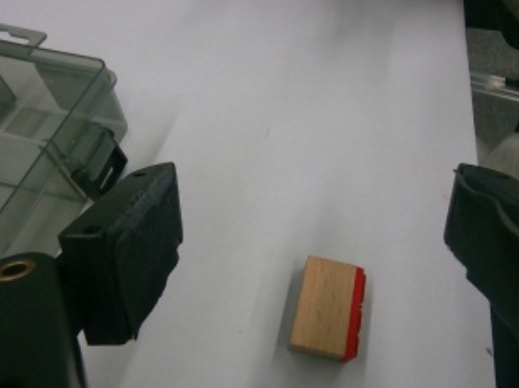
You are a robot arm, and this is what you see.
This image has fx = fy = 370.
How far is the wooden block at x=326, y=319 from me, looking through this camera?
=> Approximately 135 mm
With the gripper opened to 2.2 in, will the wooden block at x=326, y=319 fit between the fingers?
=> Yep
